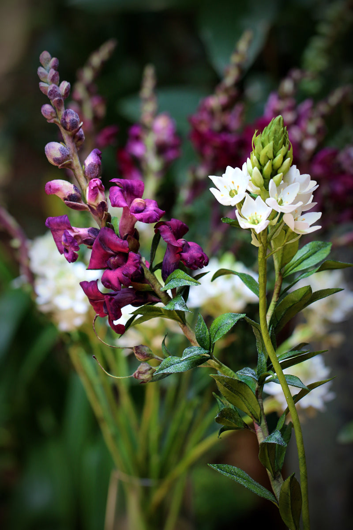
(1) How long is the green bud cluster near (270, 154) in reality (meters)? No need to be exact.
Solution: 0.04 metres
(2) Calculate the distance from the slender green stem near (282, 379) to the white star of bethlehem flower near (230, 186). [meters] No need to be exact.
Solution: 0.12 metres
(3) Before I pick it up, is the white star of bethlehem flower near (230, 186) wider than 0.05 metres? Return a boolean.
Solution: false
